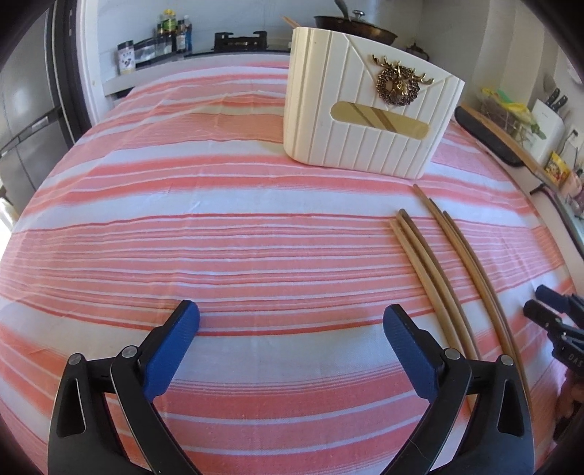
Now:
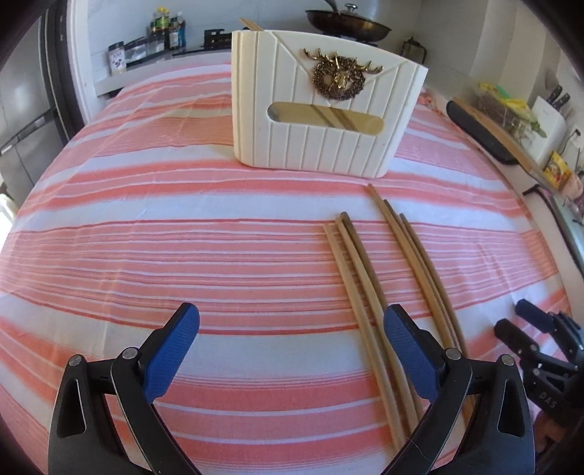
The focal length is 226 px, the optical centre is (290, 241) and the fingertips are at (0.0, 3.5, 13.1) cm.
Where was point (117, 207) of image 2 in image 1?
[160, 200]
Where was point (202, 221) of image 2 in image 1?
[272, 216]
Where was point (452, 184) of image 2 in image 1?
[474, 185]
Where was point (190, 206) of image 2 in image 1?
[254, 200]
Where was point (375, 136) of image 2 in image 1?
[421, 140]
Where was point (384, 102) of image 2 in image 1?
[431, 110]
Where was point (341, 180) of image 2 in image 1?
[389, 180]
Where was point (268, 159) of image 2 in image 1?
[324, 157]
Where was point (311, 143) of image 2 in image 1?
[366, 143]
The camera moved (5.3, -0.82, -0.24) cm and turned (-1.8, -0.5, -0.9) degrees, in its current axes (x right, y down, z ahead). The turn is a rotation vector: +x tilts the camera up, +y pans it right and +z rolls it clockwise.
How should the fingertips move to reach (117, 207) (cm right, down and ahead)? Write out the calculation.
Match in image 1: (160, 200)
Lens distortion: too large to triangulate
Depth by eye: about 15.5 cm
Right of the camera: about -15.3 cm
Down from the camera: about -3.0 cm
From the fingertips = (right, down, depth) - fingertips = (-15.3, -3.0, 15.5) - (0.0, 3.5, 13.1) = (-15.3, -6.5, 2.4) cm
Would the fingertips close on that exact spot? no
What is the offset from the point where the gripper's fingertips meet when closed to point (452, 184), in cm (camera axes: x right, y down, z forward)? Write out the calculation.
Match in image 1: (474, 185)
Lens distortion: too large to triangulate
Depth by eye: about 22.9 cm
Right of the camera: about 21.0 cm
Down from the camera: about -7.4 cm
From the fingertips = (right, down, depth) - fingertips = (21.0, -7.4, 22.9) - (0.0, 3.5, 13.1) = (21.0, -10.9, 9.8) cm
Would the fingertips close on that exact spot? no
